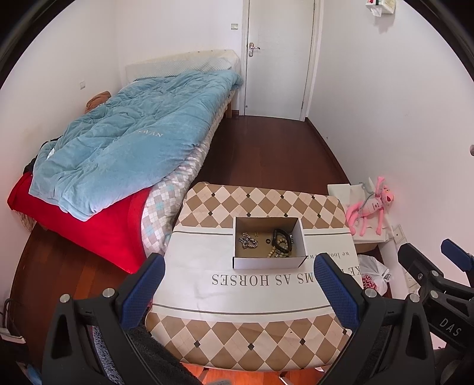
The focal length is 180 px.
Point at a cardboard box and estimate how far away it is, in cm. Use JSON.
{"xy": [246, 258], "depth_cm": 40.4}
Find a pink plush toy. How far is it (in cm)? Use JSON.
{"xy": [379, 199], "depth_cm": 82.4}
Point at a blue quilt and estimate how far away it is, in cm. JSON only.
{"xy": [124, 146], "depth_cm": 52.3}
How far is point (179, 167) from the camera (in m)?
0.720
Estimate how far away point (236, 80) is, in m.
1.619
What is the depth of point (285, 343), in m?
0.316
